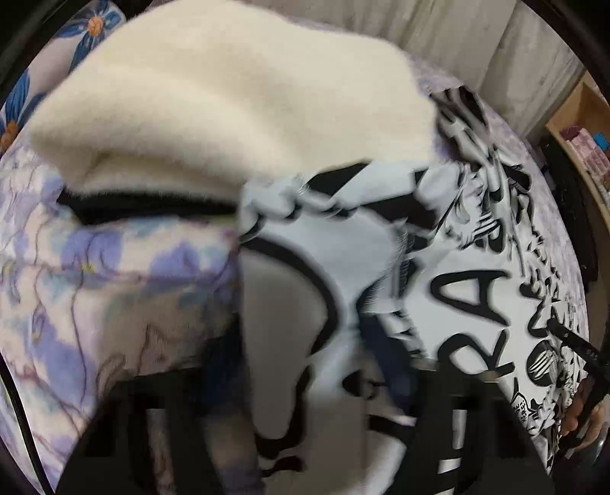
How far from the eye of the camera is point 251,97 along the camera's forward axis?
87mm

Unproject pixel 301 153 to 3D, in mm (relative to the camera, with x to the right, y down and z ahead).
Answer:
(-1, -46, 96)

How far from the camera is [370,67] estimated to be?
10.5 cm

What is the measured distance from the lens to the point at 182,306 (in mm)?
105

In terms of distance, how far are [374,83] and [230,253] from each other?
12.9cm

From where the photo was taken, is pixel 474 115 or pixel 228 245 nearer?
pixel 228 245

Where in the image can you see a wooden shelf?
[585, 123]

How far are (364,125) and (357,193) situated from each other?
0.039 m

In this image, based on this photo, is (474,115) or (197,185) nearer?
(197,185)

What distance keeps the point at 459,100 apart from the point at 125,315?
0.416 meters

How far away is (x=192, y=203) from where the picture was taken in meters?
0.127

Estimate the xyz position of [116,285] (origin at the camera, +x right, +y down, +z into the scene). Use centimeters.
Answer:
(-10.0, 1.4, 9.6)

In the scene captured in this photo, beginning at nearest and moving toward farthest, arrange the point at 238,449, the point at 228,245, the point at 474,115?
the point at 238,449, the point at 228,245, the point at 474,115

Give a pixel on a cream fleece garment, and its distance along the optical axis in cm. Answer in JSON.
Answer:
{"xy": [229, 114], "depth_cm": 8.5}

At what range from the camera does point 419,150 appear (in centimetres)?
10.2

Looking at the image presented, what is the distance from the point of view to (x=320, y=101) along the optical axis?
0.094 meters

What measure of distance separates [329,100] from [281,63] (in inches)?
1.34

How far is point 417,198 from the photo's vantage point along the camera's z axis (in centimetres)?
10.0

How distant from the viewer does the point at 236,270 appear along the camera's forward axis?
12.2cm
